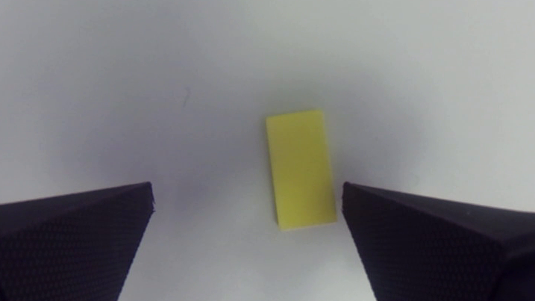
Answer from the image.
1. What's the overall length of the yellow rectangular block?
about 42 mm
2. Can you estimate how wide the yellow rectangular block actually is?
about 21 mm
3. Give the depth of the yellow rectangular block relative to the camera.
about 120 mm
